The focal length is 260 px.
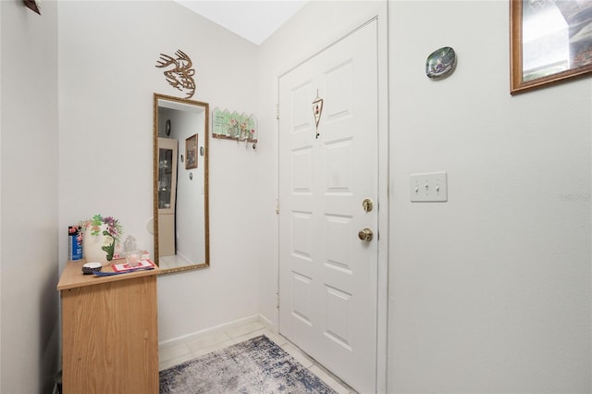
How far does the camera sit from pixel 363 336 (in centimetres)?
146

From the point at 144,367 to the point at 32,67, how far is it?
1522 mm

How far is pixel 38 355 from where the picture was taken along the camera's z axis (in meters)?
1.19

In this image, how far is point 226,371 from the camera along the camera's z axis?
65.8 inches

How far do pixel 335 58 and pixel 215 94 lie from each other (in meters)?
1.04

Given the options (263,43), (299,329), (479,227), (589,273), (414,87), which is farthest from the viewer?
(263,43)

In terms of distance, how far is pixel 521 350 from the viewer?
94 centimetres

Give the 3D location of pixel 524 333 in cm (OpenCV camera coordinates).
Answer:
(82, 49, 94)

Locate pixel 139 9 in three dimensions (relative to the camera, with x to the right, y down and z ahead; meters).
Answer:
(-1.08, -1.29, 1.79)

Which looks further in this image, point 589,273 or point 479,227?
point 479,227

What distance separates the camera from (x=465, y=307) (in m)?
1.08

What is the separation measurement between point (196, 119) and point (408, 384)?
2165 millimetres

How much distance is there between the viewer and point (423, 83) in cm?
121

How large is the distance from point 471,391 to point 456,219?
703 mm

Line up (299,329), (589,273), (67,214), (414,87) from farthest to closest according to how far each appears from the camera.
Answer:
(299,329) > (67,214) > (414,87) > (589,273)

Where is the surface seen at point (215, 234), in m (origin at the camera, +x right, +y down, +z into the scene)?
(-0.66, 0.31, 2.16)

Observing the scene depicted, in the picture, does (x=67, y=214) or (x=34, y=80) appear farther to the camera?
(x=67, y=214)

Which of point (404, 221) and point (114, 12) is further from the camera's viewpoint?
point (114, 12)

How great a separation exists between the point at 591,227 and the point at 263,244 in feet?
6.40

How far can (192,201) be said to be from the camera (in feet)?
6.69

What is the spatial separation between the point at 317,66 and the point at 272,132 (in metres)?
0.64

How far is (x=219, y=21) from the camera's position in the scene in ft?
6.87

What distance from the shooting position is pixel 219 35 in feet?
6.99
